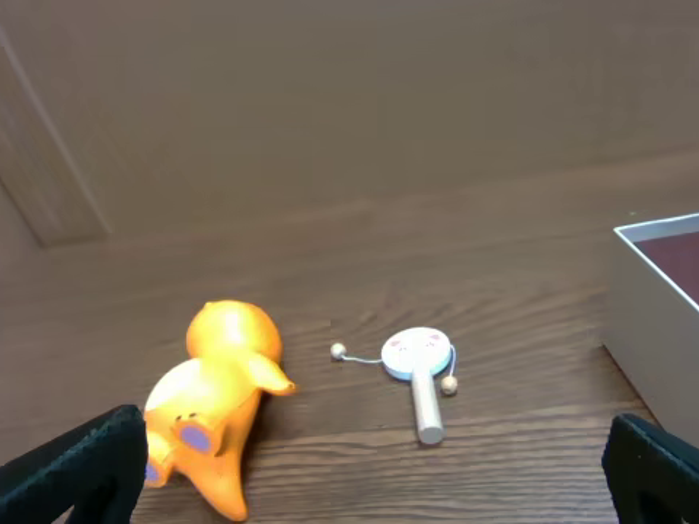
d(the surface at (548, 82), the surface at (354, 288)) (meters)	0.327
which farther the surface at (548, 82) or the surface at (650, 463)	surface at (548, 82)
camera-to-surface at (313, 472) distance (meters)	0.281
